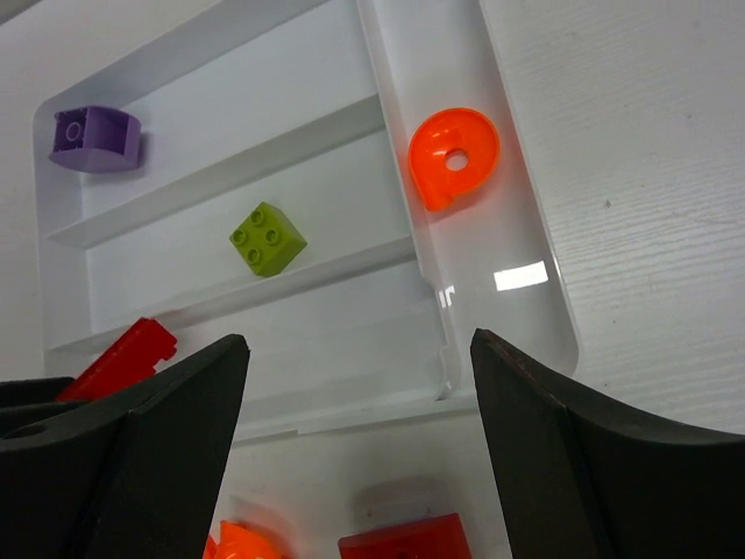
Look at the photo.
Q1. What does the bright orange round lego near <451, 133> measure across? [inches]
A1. approximately 1.9 in

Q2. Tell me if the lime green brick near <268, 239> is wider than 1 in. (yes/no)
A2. yes

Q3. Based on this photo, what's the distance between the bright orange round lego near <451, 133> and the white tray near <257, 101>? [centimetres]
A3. approximately 14.3 cm

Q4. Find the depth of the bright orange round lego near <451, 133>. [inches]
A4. approximately 9.4 in

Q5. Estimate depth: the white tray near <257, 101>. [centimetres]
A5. approximately 30.7 cm

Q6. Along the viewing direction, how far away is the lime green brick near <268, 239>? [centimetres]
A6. approximately 26.5 cm

